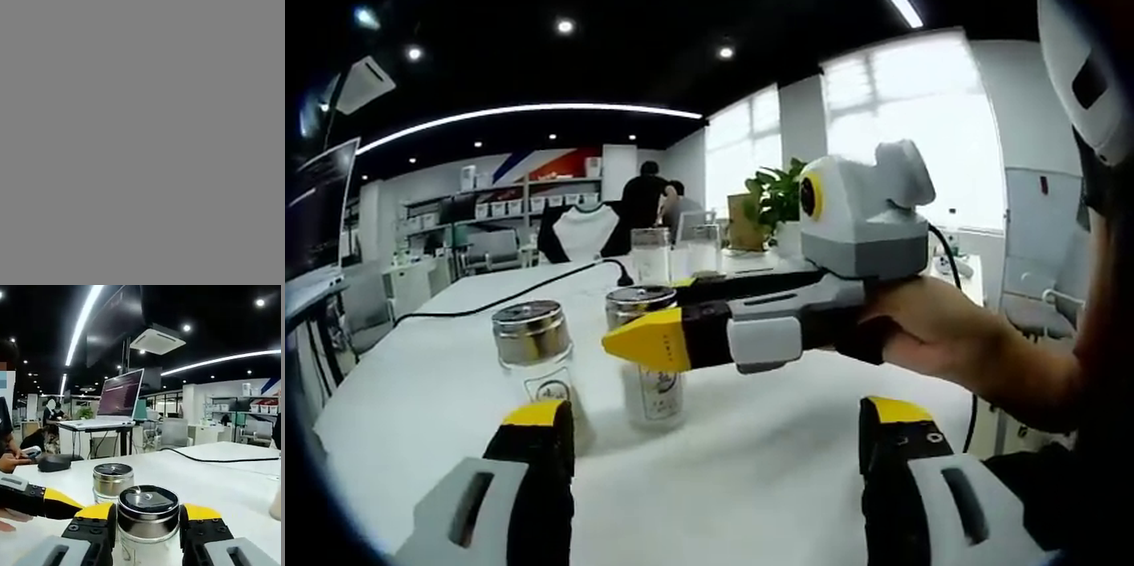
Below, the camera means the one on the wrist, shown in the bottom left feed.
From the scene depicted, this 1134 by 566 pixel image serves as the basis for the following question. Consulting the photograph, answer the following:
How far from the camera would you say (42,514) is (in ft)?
0.366

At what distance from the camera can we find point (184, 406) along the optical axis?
5.387 m

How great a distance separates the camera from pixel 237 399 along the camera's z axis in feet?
10.441

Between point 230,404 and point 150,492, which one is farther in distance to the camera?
point 230,404

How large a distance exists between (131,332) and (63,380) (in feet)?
18.383

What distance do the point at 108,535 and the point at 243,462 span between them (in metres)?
0.570

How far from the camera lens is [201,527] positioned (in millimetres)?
66

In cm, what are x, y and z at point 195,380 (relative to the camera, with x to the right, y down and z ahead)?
(200.5, -170.6, 530.3)

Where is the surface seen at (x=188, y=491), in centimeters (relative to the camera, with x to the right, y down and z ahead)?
(9.6, 13.2, 28.1)

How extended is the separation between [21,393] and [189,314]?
645.2 centimetres

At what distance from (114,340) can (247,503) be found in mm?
780

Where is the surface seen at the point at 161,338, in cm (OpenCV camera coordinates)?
(40.3, -175.9, 273.6)

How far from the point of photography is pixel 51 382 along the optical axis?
17.667 feet

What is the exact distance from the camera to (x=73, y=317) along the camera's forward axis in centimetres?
229.0

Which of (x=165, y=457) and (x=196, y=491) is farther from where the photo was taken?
(x=165, y=457)

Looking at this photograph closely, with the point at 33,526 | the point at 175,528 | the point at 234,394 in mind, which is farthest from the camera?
the point at 234,394

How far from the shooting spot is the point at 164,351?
3372mm

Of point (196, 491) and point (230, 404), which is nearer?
point (196, 491)

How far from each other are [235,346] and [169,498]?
4313 millimetres

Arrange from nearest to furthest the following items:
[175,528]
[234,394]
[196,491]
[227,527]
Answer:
[227,527]
[175,528]
[196,491]
[234,394]

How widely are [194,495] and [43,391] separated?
655.2cm

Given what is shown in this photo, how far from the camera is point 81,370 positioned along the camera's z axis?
197.56 inches

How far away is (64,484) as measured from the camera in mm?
287
